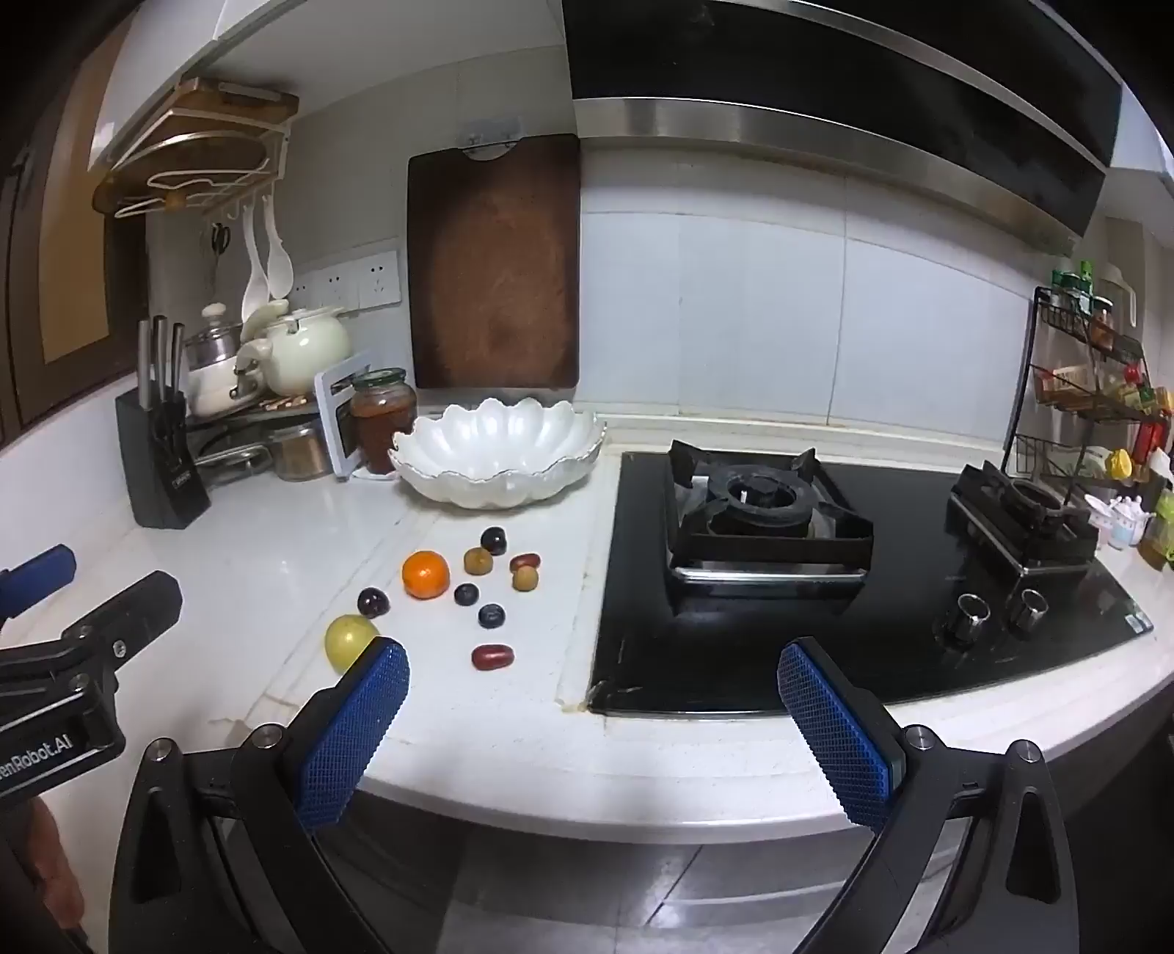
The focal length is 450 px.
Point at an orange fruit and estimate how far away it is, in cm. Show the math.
Pixel: (425, 571)
Edges: (425, 550), (425, 599)
Span in the image = 599 - 550 = 49 px
Real span ≈ 4.3 cm
Distance = focal length · real span / span in the image = 450 · 4.3 / 49 = 39.5 cm
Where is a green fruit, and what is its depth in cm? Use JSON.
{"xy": [348, 634], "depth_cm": 29.0}
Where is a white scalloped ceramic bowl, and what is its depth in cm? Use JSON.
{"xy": [495, 455], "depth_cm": 66.0}
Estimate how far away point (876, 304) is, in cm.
56.0
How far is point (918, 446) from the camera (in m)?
0.64
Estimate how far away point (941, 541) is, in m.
0.44
